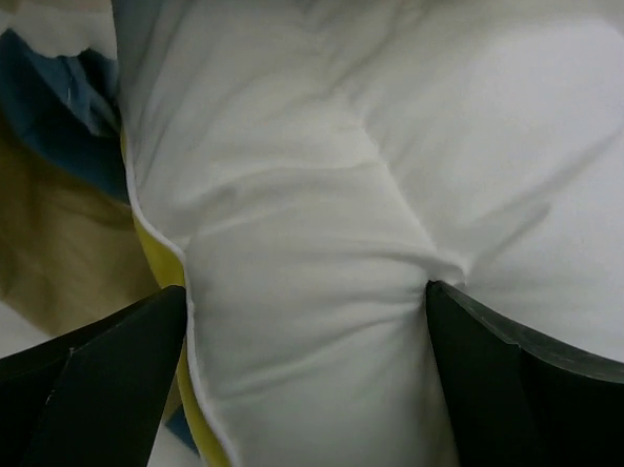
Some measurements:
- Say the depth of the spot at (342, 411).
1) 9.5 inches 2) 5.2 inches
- 2)
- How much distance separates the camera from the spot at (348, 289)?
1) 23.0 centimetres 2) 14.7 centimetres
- 2)
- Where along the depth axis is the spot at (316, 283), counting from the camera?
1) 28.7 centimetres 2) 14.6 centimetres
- 2)
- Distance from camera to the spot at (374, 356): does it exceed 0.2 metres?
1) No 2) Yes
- 1)
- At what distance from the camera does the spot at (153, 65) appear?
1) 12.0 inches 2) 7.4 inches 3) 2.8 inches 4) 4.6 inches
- 2)
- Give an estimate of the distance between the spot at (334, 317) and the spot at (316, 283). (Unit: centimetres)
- 1.3 centimetres
